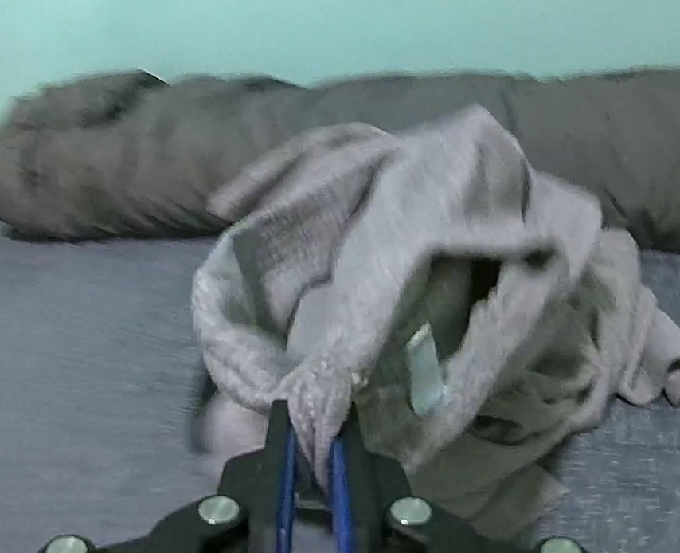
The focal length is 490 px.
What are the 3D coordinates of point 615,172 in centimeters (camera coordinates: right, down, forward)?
(31.7, -12.1, 49.5)

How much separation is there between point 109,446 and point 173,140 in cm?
45.2

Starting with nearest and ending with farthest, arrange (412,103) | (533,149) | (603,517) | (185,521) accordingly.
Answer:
(185,521), (603,517), (533,149), (412,103)

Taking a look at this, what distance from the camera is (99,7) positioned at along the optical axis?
92.4 cm

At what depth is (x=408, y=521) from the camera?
7.5cm

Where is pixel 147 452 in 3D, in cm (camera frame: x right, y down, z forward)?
(-16.8, 15.5, 39.1)

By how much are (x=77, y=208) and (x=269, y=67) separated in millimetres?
462

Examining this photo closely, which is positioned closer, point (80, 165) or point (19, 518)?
point (19, 518)

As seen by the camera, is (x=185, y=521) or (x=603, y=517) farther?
(x=603, y=517)

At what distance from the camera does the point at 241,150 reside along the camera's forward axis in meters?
0.644

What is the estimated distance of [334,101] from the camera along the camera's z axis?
0.696 m

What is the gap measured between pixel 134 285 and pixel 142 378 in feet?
0.619

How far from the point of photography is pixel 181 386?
0.456 metres

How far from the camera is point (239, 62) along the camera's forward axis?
3.031 ft

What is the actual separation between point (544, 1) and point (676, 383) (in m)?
0.661

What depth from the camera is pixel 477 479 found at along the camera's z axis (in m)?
0.308

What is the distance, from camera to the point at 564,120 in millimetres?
542

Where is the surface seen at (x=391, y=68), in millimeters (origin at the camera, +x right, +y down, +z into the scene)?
(98, -381, 849)

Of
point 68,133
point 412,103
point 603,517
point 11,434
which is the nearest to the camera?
point 603,517

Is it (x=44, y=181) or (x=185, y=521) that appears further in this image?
(x=44, y=181)

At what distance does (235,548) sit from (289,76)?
3.124 ft

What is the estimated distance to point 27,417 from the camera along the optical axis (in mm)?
435

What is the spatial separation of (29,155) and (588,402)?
913 mm
